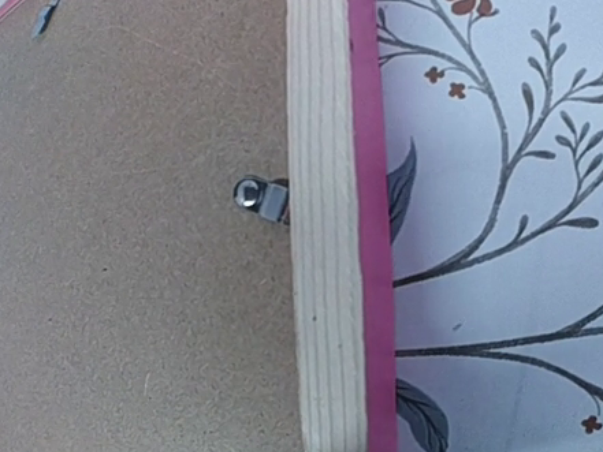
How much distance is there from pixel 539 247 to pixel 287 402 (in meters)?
0.066

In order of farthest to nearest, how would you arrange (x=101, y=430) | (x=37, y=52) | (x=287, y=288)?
(x=37, y=52) → (x=101, y=430) → (x=287, y=288)

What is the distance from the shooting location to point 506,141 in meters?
0.091

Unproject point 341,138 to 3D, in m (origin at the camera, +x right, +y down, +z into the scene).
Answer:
(0.008, -0.018, 0.096)

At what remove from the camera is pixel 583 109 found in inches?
3.29

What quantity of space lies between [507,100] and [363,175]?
0.036 metres

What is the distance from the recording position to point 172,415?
117mm

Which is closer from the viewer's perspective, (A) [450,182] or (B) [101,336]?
(A) [450,182]

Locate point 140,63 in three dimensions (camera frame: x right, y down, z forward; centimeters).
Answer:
(-5.2, -5.2, 13.8)

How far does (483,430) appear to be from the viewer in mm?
88

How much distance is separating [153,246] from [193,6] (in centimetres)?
7.4

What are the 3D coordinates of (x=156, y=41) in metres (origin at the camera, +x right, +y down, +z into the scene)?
(-0.047, -0.059, 0.137)

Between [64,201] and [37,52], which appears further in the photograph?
[37,52]

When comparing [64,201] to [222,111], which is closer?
[222,111]

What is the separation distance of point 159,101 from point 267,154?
4.4 centimetres

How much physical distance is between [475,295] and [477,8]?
66 millimetres

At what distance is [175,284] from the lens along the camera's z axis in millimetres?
121

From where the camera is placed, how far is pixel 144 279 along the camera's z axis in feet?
0.416

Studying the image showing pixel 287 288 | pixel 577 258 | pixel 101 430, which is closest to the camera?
pixel 577 258

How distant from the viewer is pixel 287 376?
0.339 ft

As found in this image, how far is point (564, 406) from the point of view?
8.1 centimetres

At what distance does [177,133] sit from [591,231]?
0.107 metres

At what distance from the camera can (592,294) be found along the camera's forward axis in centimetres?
8.0
